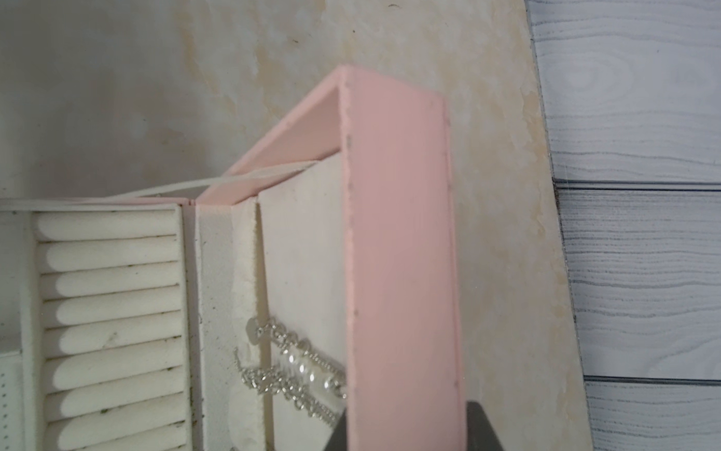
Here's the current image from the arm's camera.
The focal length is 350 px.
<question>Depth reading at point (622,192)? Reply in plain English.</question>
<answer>Point (622,192) sits about 30.8 centimeters away.</answer>
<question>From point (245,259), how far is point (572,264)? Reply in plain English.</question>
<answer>About 32.9 centimeters, straight-line.</answer>
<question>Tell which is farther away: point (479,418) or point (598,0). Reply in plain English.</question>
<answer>Looks like point (598,0).</answer>
